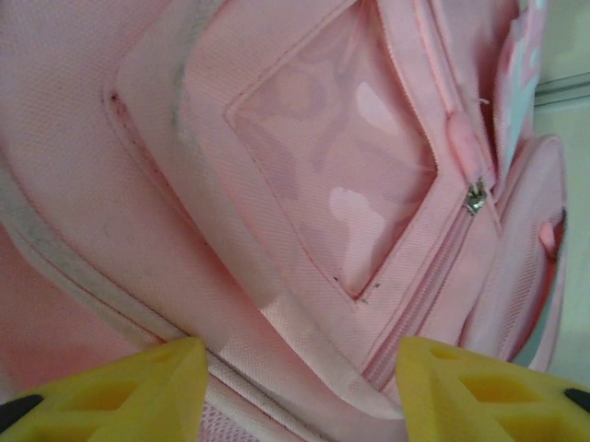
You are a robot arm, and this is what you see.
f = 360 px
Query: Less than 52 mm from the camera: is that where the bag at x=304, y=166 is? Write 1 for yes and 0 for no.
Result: 0
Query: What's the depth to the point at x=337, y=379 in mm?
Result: It's about 119 mm away.
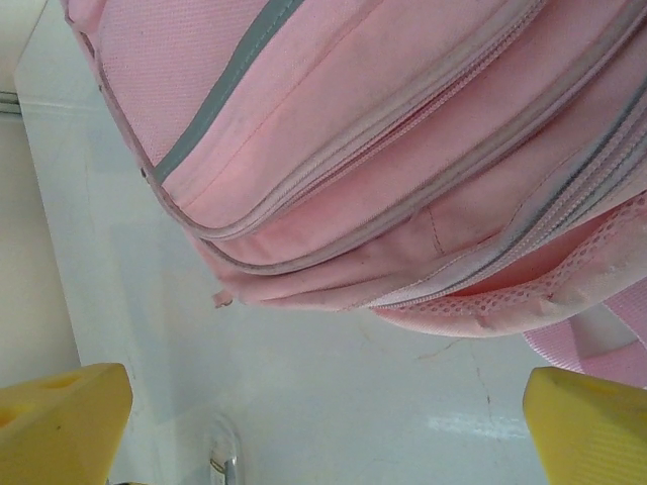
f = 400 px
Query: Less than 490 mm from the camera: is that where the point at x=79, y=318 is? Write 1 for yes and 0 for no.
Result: 0
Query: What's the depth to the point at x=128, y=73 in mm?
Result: It's about 209 mm away.
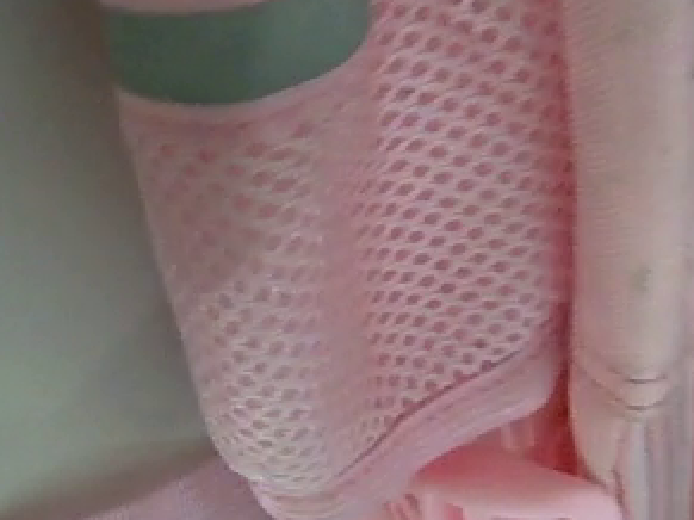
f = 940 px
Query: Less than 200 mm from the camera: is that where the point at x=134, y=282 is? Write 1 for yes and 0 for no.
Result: 1
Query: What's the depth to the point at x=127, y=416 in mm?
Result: It's about 155 mm away.
